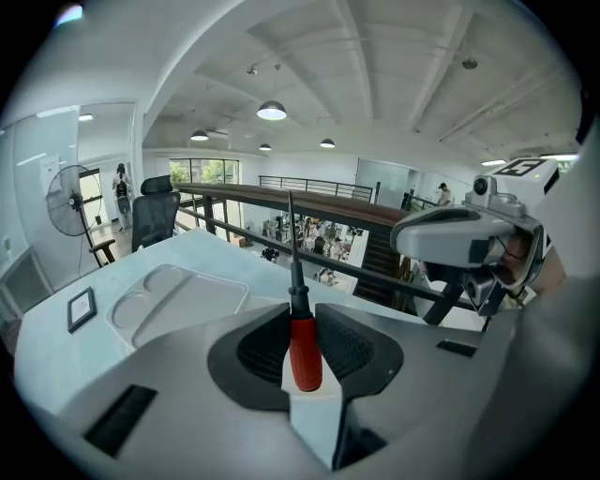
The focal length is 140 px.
Determine the distance from the screwdriver @ (305, 352) to point (367, 182). Give it in metres. Tell me briefly.
=> 7.08 m or so.
Does point (382, 128) or the screwdriver @ (305, 352) sit farther from the camera? Tell me briefly.
=> That's point (382, 128).
Between point (206, 255) and point (382, 128), what's the distance, in metres? Tell me briefly.
=> Roughly 6.65 m.
distance point (312, 230) and point (184, 285)
Give it in metres. Tell me briefly.
=> Just about 6.00 m.
Find the difference in distance from the camera, point (206, 255) versus point (184, 285). Give it in metres. Tell me briefly.
=> It's 0.24 m deeper.
Between point (275, 293) and point (312, 230), what's closest to the camera? Tell me briefly.
=> Point (275, 293), I think.
Compute the depth of point (365, 174) in camera coordinates. Give it in metres. Tell me briefly.
=> Roughly 5.83 m from the viewpoint.
What is the distance between the camera and point (367, 182), in metres? Tell me briefly.
=> The depth is 5.87 m.
